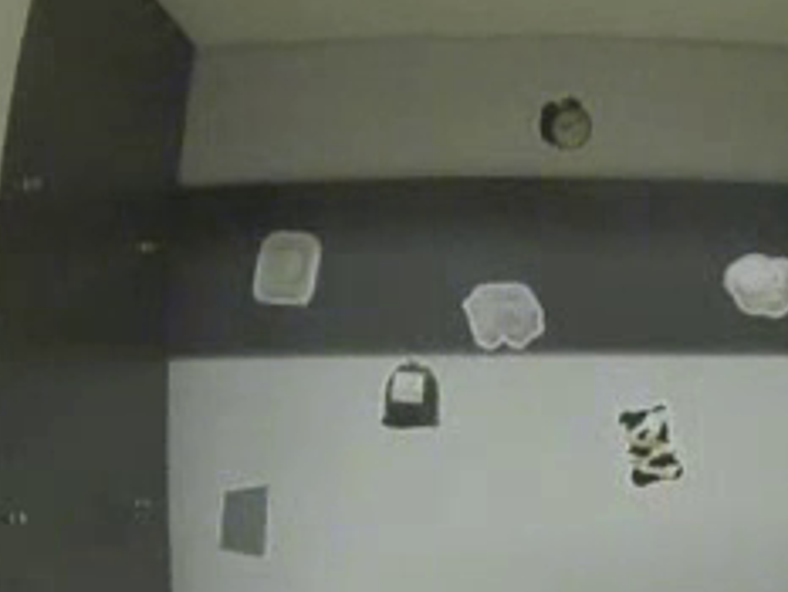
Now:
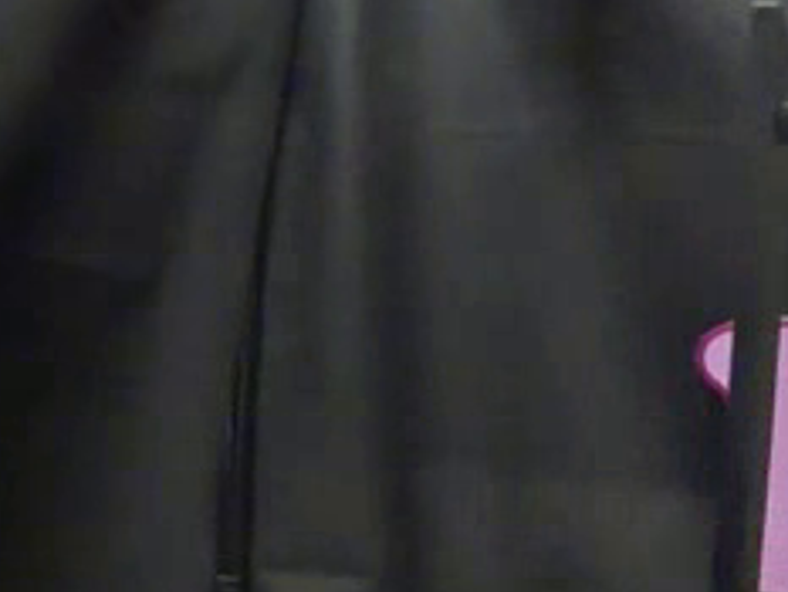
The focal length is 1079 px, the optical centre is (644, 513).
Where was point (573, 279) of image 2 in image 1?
out of view
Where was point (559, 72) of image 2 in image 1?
out of view
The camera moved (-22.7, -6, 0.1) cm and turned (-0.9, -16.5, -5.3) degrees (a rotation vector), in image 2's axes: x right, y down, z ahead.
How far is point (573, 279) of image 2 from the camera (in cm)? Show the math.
Same point in image 1: out of view, so can't triangulate
Depth ≈ 69.9 cm
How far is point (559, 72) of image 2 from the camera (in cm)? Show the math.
Same point in image 1: out of view, so can't triangulate
Depth ≈ 68.6 cm
